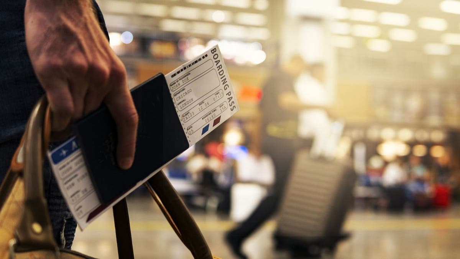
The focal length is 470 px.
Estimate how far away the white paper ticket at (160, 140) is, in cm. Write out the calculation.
Edges: (59, 189), (225, 63)
Real size: about 31.4 cm
Size in pixels = sqrt((225 - 59)^2 + (189 - 63)^2) = 208 px
Depth = focal length * real size / size in pixels = 470 * 31.4 / 208 = 71.0 cm
